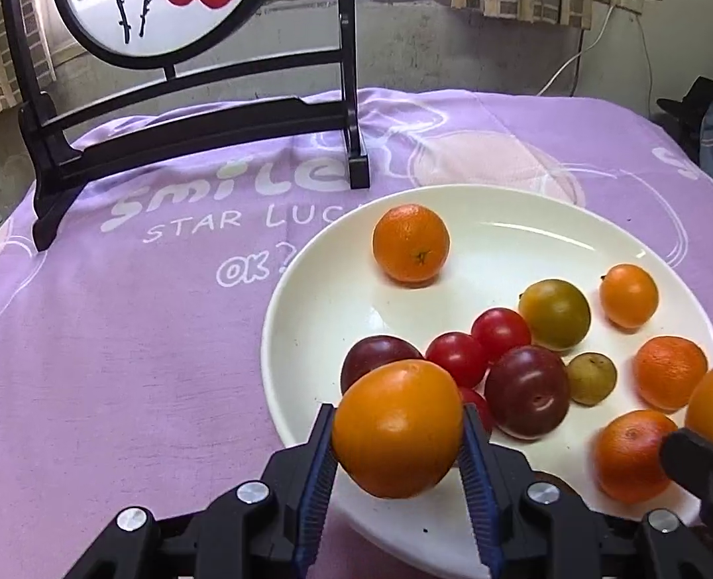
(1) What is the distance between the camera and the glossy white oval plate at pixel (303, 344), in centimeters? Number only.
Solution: 20.3
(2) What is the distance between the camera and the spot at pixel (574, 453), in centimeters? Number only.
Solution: 16.2
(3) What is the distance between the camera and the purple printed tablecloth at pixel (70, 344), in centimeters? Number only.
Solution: 23.3
